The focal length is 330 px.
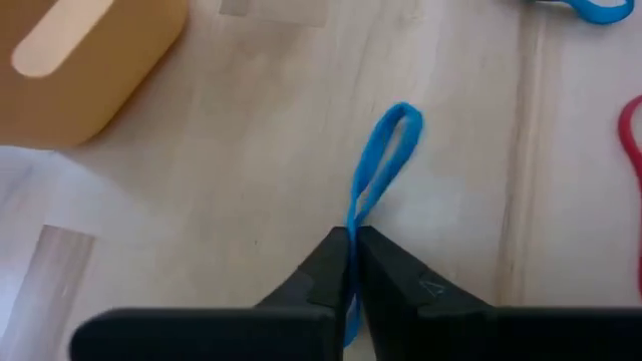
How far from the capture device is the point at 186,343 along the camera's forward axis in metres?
0.036

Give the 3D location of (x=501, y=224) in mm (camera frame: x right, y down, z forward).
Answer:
(59, 13, 107)

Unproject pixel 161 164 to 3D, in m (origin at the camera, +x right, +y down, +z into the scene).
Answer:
(-0.061, -0.007, 0.121)

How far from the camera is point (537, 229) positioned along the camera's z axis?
105 millimetres

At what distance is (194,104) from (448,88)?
95mm

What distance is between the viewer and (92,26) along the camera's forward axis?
0.089m

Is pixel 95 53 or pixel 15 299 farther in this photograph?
pixel 15 299

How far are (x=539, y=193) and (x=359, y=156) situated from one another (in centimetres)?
6.1

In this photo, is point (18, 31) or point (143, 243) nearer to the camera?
point (18, 31)

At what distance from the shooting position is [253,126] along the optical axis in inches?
4.73

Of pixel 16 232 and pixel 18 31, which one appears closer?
pixel 18 31

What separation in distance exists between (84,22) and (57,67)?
14 millimetres

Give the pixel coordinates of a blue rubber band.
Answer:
(381, 165)

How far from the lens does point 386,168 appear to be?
0.113 m

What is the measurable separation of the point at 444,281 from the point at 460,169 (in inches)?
2.13

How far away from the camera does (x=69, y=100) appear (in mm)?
99

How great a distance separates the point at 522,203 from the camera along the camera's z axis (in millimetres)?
107

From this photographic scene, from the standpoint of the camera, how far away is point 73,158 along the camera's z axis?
0.124 m
